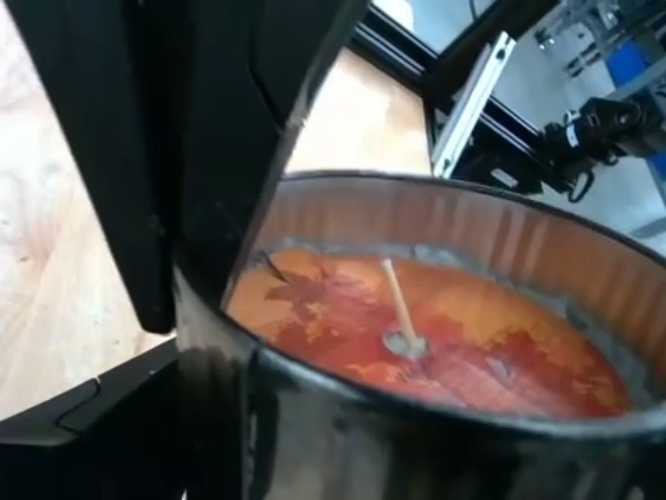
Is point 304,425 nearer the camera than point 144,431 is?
yes

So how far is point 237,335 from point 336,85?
Roughly 402 mm.

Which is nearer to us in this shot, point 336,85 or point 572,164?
It's point 336,85.

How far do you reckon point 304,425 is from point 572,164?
It's about 668 mm.

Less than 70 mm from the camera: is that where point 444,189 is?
no

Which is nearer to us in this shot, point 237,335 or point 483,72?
Point 237,335 is in front.

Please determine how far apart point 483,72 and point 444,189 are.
My estimate is 402 mm.

